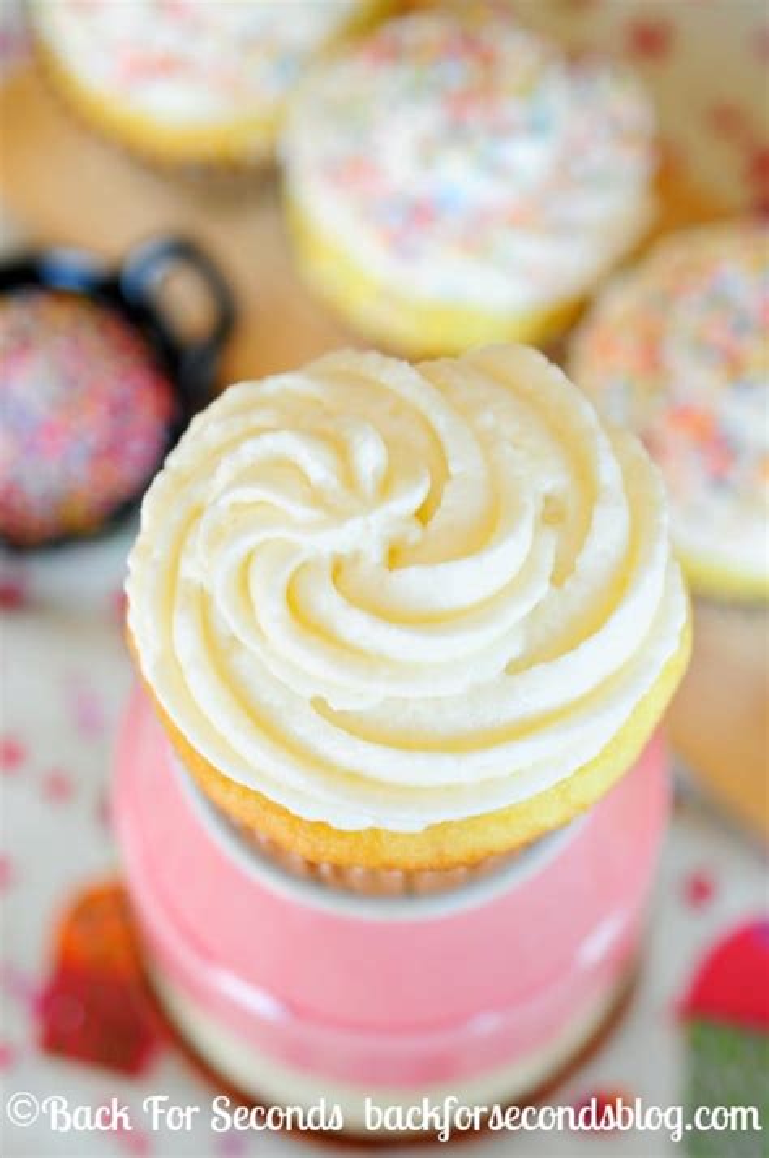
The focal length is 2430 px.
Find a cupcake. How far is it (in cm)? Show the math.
Position in the image: (404, 609)
Edges: (132, 633), (682, 584)
Size in pixels = √((682 - 132)² + (633 - 584)²) = 552 px
Real size ≈ 7.0 cm
Depth = focal length · real size / size in pixels = 2430 · 7.0 / 552 = 30.8 cm
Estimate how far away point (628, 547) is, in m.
0.31
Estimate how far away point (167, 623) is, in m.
0.31
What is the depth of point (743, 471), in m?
0.42
